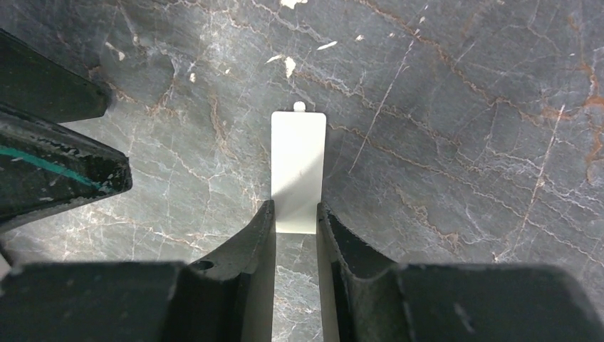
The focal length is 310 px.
the depth at the thin white cover plate at pixel (298, 161)? Roughly 0.143 metres
Find the depth of the spot at pixel (347, 263). Roughly 0.076 metres
depth from camera for the spot at pixel (276, 181) Roughly 0.147 metres
How much distance separates the camera from the spot at pixel (243, 162)? Roughly 0.146 metres
How far does the camera sit from the spot at pixel (584, 58)? Roughly 0.121 metres
If I'm looking through this camera, how far away is the spot at pixel (65, 45)? Roughly 0.130 metres
